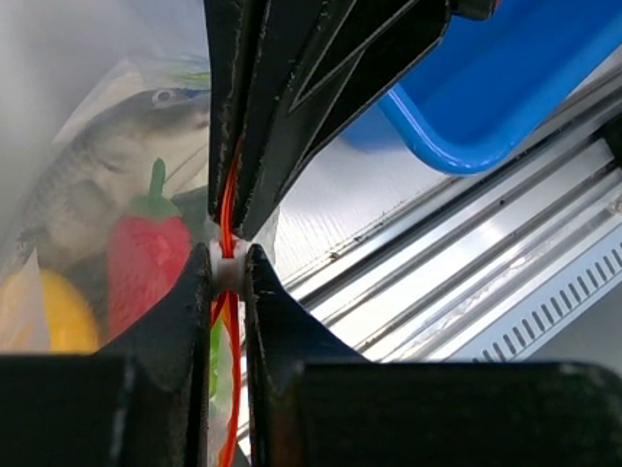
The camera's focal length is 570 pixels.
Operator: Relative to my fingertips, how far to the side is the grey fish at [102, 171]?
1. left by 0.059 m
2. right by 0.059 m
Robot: 1.
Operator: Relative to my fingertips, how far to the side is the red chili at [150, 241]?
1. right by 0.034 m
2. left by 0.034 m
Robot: 2.
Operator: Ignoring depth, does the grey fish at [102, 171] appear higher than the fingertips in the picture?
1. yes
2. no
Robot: 1.
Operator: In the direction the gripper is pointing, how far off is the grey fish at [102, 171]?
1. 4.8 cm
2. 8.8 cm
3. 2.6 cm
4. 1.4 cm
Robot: 2.
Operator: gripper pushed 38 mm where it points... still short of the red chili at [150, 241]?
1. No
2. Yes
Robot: 2.
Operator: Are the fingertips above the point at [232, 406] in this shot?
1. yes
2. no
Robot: 1.
